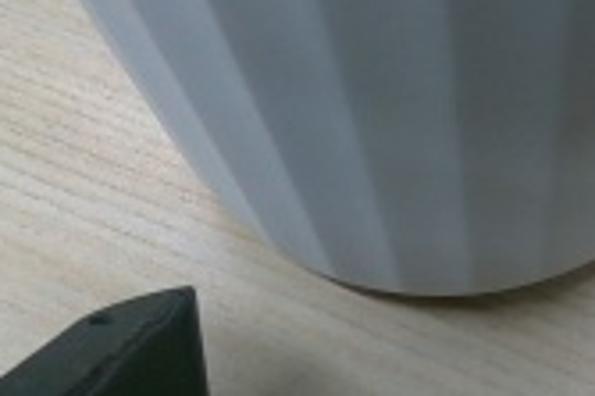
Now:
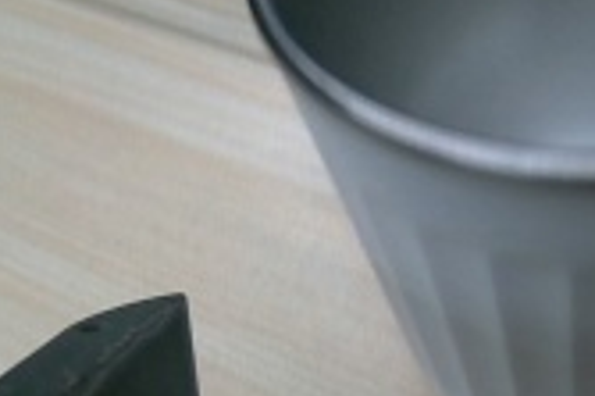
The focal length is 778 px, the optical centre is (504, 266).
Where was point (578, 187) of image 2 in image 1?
moved
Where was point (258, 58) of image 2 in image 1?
out of view
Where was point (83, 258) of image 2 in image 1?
out of view
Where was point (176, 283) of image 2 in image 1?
out of view
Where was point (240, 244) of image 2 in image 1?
out of view
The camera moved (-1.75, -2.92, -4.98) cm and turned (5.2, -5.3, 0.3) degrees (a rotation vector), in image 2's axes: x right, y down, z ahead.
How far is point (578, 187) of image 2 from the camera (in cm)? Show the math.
Match in image 1: it moved, so can't triangulate
Depth by eye ≈ 7.5 cm
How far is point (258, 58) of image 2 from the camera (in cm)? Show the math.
Match in image 1: out of view, so can't triangulate
Depth by eye ≈ 23.4 cm
